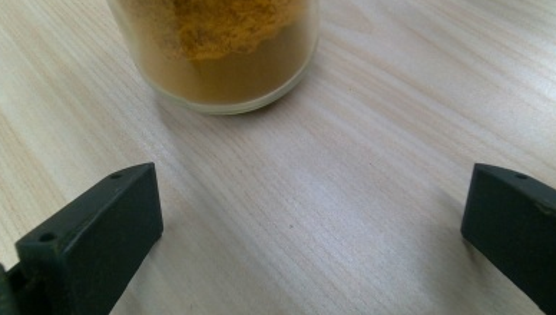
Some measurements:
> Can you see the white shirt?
no
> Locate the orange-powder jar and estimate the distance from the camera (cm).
(222, 39), 12 cm
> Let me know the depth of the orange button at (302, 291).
I don't see an orange button.
